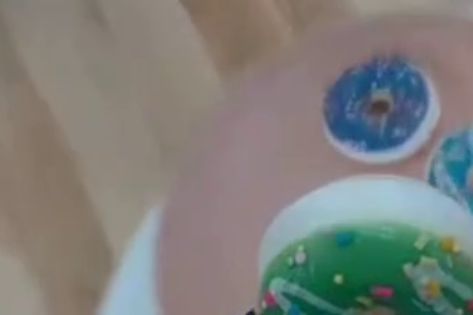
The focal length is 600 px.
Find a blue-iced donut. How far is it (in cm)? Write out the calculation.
Location: (382, 108)
Edges: (323, 109), (439, 109)
Size in pixels = 439 - 323 = 116 px
Actual size ≈ 5.0 cm
Distance from the camera = focal length * actual size / size in pixels = 600 * 5.0 / 116 = 25.9 cm
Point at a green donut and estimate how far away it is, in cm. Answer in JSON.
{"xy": [376, 281], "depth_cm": 8.6}
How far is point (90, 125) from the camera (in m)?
0.325
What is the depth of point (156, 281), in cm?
28.3
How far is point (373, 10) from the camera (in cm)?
29.1
